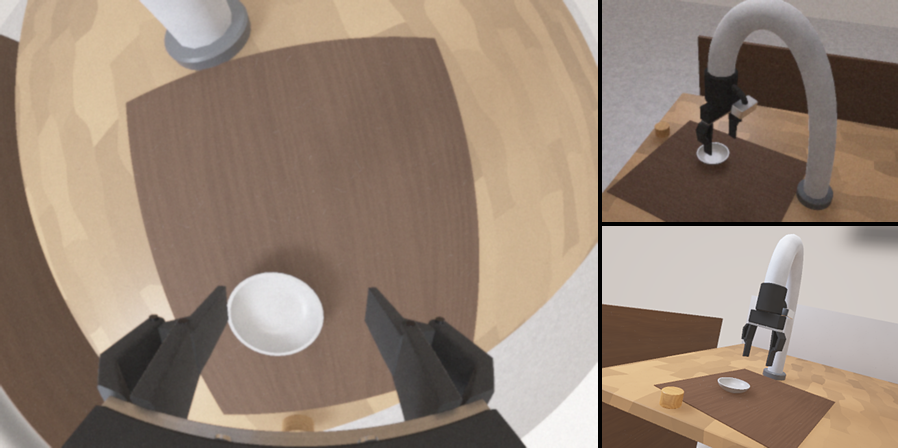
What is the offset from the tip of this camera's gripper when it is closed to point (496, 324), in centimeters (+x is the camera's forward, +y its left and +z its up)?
(10.5, -27.0, -8.8)

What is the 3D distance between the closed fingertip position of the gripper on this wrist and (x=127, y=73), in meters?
0.302

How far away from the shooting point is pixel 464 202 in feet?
0.728

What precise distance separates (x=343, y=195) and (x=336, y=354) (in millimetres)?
170

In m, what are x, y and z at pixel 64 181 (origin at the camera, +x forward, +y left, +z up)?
(0.221, 0.304, 0.055)

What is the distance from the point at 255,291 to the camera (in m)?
0.231

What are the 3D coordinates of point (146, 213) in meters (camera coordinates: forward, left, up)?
(0.225, 0.157, 0.010)

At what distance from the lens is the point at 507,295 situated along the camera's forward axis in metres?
0.241

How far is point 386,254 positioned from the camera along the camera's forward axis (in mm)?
230

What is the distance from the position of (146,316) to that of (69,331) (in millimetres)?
365

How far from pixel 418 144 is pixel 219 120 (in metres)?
0.190

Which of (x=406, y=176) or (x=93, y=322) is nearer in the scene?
(x=406, y=176)

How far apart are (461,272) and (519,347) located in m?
2.204

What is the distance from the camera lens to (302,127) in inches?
8.40

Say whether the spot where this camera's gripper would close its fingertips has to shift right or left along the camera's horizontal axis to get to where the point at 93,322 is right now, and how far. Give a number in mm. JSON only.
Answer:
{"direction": "left", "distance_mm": 287}

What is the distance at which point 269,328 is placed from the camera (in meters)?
0.238

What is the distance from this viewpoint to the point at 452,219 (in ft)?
0.737

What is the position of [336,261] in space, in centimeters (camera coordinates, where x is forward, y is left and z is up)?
(23.1, -3.5, -3.5)

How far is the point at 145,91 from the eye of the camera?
0.208 m

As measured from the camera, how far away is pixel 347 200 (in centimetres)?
22.3

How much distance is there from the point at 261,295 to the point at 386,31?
11.91 inches

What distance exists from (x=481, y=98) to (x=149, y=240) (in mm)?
397

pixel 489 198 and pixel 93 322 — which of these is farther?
pixel 93 322

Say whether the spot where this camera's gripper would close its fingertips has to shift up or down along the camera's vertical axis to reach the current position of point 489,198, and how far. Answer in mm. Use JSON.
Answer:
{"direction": "up", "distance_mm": 77}
